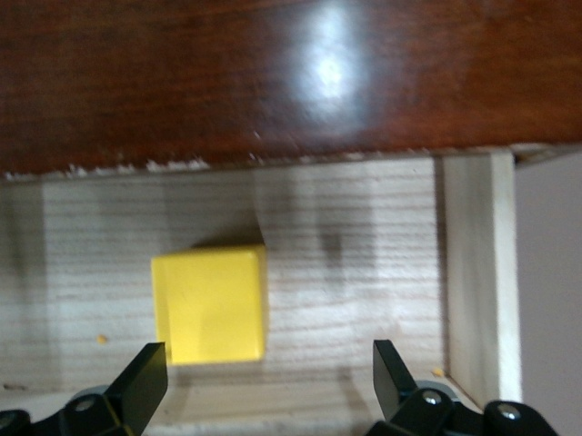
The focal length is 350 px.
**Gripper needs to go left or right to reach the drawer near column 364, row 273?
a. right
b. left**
a.

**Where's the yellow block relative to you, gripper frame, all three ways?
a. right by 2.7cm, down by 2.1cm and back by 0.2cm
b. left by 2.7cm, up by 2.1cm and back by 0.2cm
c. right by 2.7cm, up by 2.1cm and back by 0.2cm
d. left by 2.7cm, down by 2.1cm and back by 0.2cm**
b.

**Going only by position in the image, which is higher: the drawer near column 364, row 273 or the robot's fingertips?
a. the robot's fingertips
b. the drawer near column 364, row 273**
b.

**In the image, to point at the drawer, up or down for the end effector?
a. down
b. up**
b.

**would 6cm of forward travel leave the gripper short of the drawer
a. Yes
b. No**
b.

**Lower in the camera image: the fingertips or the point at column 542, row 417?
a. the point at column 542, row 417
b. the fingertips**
a.

